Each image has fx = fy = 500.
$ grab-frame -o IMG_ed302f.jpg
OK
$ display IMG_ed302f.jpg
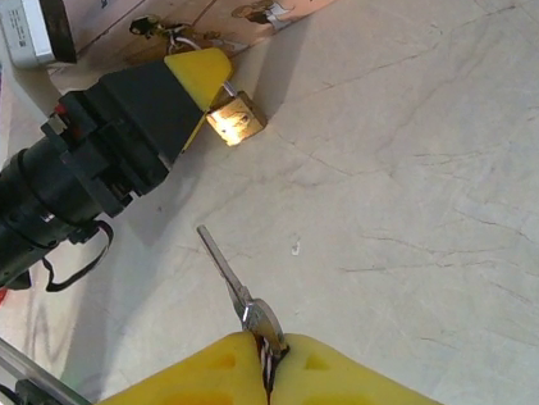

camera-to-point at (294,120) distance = 29 centimeters.
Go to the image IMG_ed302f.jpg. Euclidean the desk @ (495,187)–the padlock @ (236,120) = 15 centimeters.
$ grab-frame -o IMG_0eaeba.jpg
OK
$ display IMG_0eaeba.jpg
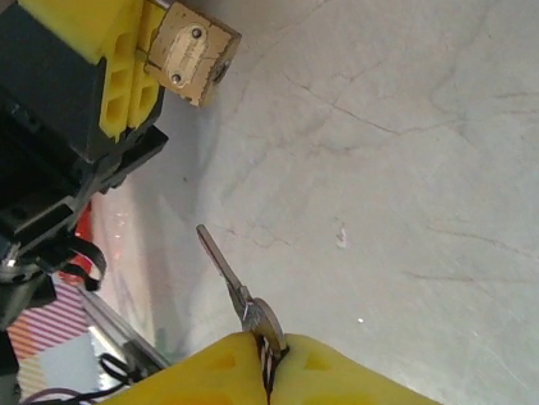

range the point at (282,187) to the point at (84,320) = 61 centimeters.
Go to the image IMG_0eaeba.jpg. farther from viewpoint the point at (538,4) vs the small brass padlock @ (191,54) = The small brass padlock @ (191,54).
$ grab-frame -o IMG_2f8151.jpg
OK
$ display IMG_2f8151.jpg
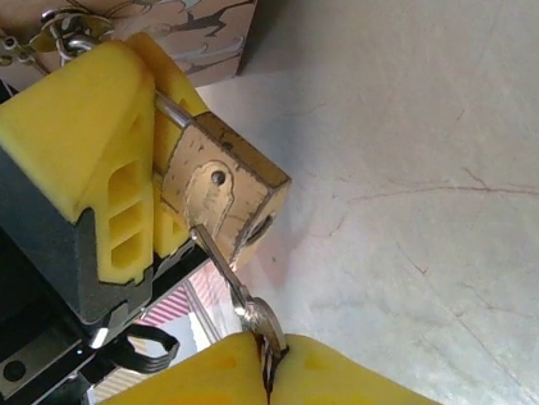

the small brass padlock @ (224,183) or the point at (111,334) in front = The small brass padlock @ (224,183).
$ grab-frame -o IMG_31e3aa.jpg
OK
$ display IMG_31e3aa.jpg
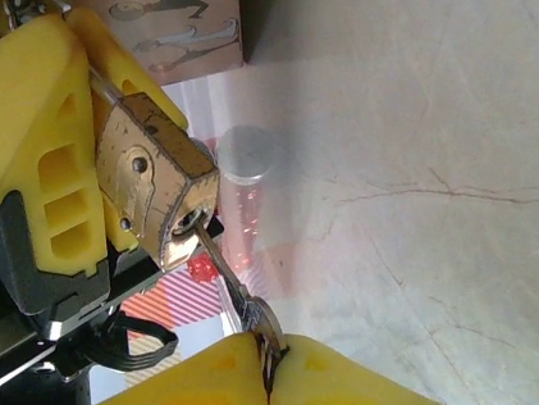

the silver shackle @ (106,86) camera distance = 11 centimeters.
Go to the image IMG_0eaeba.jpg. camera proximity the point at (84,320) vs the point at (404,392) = The point at (404,392).
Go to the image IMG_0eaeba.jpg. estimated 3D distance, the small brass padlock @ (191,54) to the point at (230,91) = 7 centimeters.
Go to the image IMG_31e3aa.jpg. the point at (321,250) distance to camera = 19 centimeters.
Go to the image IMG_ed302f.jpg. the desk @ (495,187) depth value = 21 centimeters.
